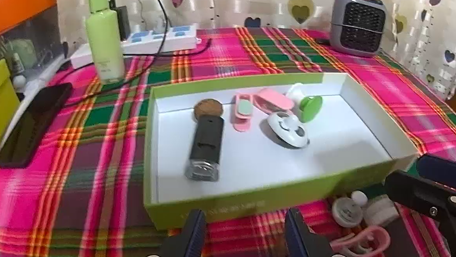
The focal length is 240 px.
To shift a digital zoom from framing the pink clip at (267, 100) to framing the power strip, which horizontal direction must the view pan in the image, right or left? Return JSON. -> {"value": "left"}
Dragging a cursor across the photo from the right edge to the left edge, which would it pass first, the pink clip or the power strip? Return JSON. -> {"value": "the pink clip"}
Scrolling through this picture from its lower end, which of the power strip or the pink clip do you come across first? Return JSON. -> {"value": "the pink clip"}
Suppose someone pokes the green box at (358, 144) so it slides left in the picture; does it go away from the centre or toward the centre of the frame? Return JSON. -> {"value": "toward the centre"}
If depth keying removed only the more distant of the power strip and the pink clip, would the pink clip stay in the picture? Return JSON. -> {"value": "yes"}
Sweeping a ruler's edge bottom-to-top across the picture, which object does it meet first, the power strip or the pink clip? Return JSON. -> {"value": "the pink clip"}
